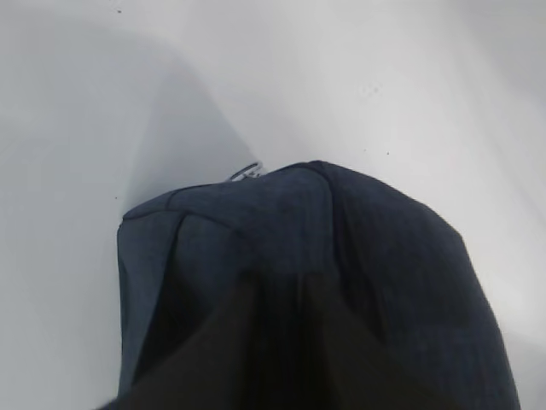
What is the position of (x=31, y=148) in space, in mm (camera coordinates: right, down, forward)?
(-153, -27, 269)

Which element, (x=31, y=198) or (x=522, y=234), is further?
(x=522, y=234)

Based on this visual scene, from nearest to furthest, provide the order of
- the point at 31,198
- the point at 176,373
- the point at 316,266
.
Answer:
the point at 176,373, the point at 316,266, the point at 31,198

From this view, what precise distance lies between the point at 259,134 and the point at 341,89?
8.3 cm

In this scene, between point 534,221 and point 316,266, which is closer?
point 316,266

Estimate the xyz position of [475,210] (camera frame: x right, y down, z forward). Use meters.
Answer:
(0.182, 0.017, 0.381)

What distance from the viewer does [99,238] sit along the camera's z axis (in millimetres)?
277

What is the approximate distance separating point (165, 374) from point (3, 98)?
26.3 centimetres

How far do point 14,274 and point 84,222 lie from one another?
0.050 m

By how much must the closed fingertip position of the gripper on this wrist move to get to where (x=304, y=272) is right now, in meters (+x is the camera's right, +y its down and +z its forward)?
(0.006, -0.010, -0.008)

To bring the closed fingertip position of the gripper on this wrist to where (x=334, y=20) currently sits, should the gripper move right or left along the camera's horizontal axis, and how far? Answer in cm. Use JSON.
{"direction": "right", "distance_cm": 4.9}

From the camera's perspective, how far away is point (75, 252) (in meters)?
0.272

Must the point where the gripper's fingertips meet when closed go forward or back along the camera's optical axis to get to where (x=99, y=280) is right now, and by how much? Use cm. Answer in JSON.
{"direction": "forward", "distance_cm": 15.4}

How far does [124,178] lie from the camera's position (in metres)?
0.285

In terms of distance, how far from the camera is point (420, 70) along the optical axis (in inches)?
14.78

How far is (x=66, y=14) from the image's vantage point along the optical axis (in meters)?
0.283

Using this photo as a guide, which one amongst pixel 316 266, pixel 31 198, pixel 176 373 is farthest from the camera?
pixel 31 198

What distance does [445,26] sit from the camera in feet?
1.278

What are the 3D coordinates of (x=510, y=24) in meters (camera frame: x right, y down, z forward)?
(0.234, -0.164, 0.417)

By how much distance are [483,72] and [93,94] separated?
1.123ft

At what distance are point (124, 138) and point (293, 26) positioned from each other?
160 mm

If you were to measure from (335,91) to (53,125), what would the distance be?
21.0cm

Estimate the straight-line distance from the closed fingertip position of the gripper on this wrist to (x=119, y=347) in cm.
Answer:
19.8

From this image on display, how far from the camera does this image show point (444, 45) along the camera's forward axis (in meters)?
0.387

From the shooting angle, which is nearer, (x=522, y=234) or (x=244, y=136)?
(x=244, y=136)

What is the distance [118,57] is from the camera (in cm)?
29.1

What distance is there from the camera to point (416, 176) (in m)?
0.364
